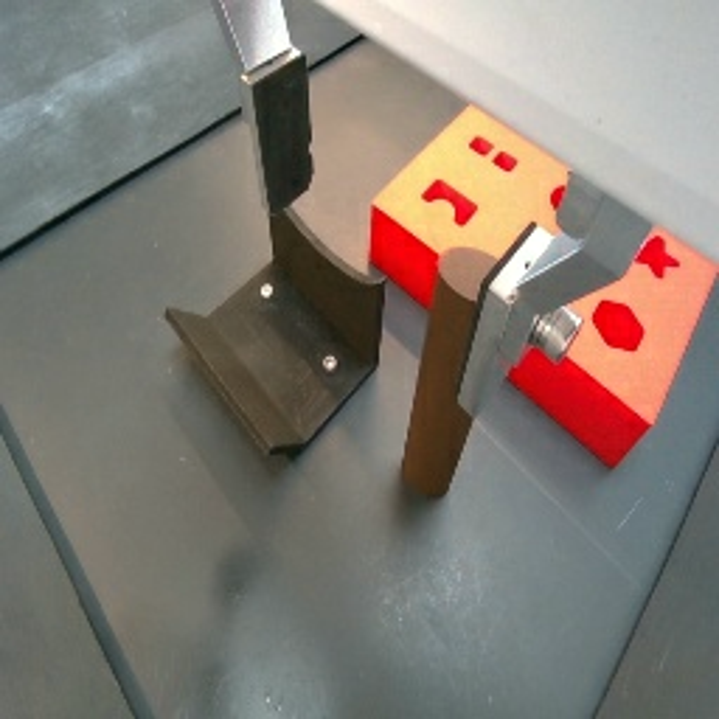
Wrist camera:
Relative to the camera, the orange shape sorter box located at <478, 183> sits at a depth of fourteen inches.
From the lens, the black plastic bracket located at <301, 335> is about fourteen inches away.
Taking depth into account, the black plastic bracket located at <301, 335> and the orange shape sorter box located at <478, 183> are seven inches apart.
